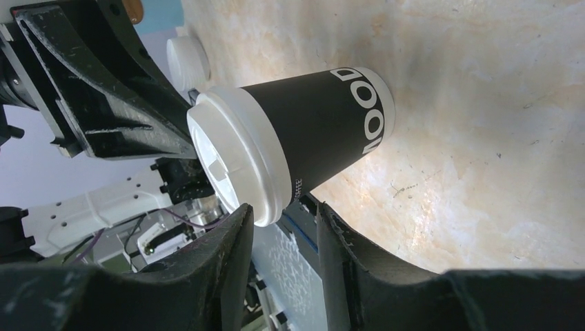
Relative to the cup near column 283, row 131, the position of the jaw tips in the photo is lower.
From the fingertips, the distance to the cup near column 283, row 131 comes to 4.0 centimetres.
